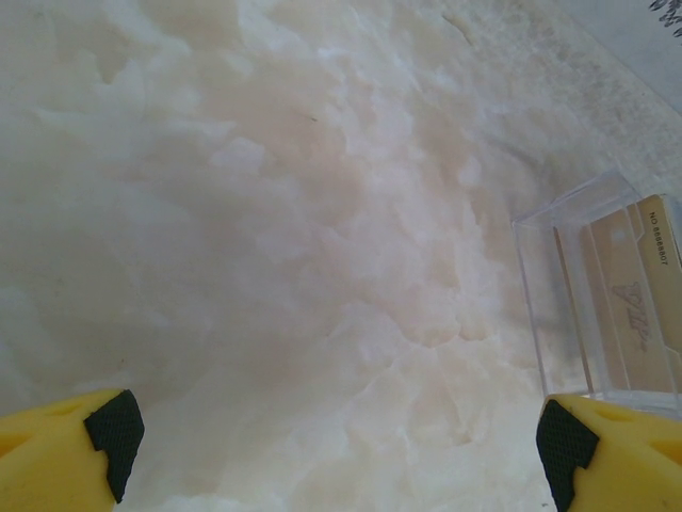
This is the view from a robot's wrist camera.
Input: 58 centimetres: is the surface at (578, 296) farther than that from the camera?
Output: no
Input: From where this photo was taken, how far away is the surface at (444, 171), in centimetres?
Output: 21.7 centimetres
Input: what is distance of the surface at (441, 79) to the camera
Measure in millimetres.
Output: 239 millimetres
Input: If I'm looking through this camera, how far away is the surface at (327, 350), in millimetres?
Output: 151 millimetres
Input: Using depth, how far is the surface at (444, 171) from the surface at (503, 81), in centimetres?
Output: 11.2 centimetres
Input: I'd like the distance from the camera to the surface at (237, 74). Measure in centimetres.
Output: 16.1 centimetres
